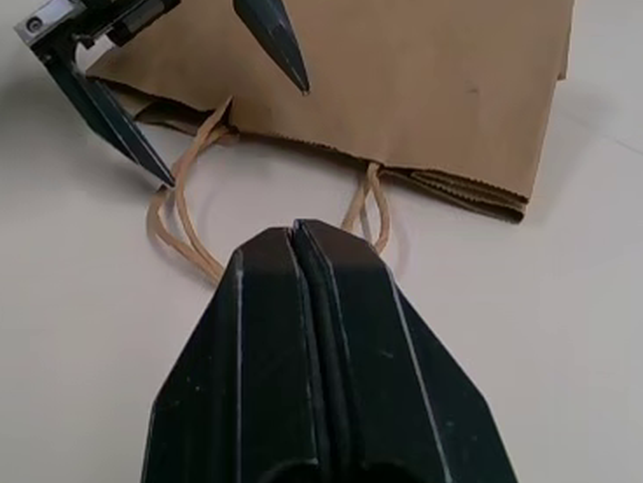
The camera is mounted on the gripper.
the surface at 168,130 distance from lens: 30 cm
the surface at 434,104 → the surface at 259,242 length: 23 cm
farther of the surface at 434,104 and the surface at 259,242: the surface at 434,104
